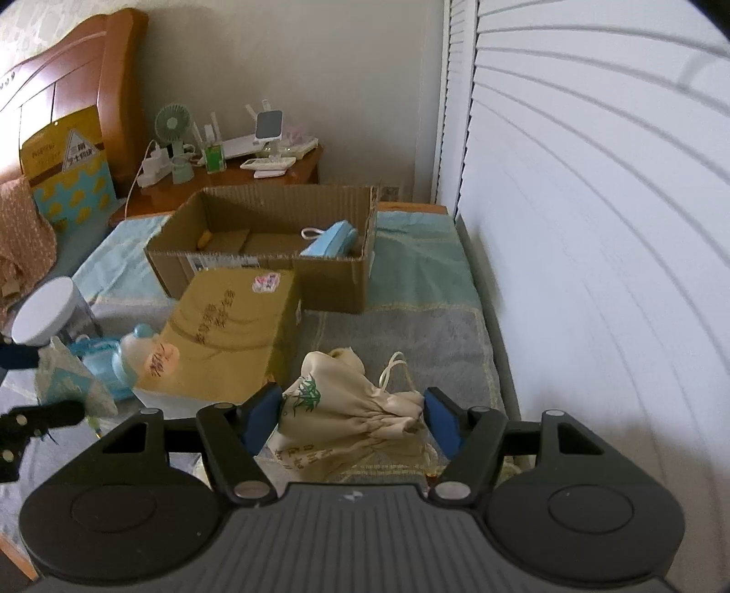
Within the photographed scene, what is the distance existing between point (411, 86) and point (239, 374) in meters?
0.900

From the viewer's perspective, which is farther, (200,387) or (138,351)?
(138,351)

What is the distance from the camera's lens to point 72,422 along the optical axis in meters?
0.147

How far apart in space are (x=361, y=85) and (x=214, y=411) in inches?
37.58

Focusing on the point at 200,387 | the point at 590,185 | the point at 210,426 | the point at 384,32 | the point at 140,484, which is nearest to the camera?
the point at 140,484

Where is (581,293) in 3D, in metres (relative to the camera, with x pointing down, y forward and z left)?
(-0.012, 0.170, -0.136)

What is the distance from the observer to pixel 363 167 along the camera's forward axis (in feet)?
3.159

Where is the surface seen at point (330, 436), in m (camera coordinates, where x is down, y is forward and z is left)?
(0.047, 0.125, 0.009)

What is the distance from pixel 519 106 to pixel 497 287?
0.591ft

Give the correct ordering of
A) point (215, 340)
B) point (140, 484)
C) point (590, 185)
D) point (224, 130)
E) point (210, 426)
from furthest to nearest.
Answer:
point (224, 130), point (215, 340), point (590, 185), point (210, 426), point (140, 484)

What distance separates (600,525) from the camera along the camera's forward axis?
0.037m

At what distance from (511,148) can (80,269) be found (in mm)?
605

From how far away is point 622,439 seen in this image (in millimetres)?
117

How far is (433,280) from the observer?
34.6 cm

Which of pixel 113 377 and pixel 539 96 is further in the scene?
pixel 113 377

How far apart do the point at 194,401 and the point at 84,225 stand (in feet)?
2.788

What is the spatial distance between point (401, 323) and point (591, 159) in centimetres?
20.7

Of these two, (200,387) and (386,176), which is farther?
(386,176)

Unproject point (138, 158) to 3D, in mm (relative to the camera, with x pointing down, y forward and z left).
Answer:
(-447, 763, 625)

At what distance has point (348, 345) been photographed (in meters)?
0.288

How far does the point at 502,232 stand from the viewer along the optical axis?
31.2 cm

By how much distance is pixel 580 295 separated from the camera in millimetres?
172

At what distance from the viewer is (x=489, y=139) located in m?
0.329
